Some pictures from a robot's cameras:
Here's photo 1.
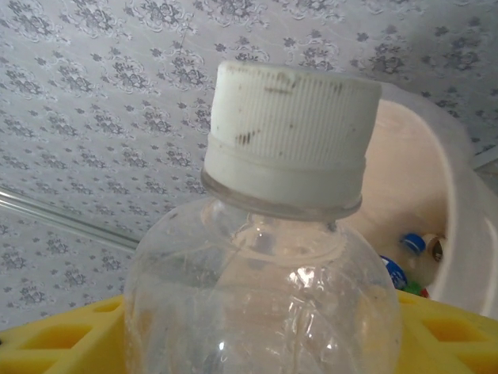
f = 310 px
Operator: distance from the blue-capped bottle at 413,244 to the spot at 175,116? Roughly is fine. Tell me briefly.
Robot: About 16 in, straight-line.
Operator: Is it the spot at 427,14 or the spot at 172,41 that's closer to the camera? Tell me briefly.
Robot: The spot at 427,14, I think.
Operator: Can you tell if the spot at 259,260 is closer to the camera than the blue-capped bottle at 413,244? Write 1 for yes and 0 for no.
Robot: 1
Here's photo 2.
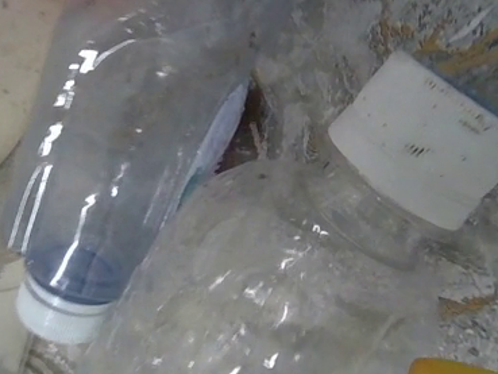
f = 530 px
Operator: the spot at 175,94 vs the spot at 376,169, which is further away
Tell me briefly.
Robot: The spot at 175,94, by depth.
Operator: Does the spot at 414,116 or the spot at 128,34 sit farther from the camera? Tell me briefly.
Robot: That's the spot at 128,34.
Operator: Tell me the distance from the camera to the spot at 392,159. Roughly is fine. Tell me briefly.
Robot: Its depth is about 4 in.
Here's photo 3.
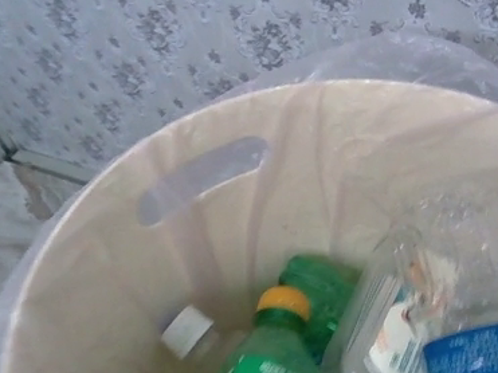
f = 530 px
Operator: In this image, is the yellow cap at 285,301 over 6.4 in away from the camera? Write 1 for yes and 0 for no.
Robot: 1
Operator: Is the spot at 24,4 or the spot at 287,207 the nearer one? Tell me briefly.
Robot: Should be the spot at 287,207.
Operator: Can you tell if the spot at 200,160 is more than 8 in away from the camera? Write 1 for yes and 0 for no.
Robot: 1
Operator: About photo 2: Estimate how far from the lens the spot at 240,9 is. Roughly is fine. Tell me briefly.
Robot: Depth: 5 in.
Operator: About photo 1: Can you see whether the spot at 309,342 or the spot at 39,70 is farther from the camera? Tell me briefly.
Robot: I think the spot at 39,70.
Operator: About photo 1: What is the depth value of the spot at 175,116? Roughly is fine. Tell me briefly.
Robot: Its depth is about 19 in.
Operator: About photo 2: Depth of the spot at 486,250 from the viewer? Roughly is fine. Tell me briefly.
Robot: The camera is 5 in from the spot at 486,250.
